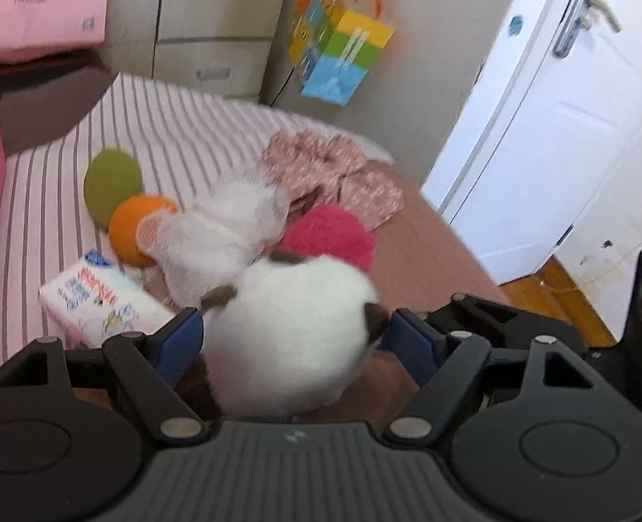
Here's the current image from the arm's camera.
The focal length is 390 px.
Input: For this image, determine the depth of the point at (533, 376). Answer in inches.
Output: 3.0
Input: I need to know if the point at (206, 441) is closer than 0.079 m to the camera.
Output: Yep.
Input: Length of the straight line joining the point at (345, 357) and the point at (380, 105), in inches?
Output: 26.7
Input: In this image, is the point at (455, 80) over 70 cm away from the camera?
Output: Nope.
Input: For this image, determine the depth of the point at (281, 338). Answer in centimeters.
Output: 14.0
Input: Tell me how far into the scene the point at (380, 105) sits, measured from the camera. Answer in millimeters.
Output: 722
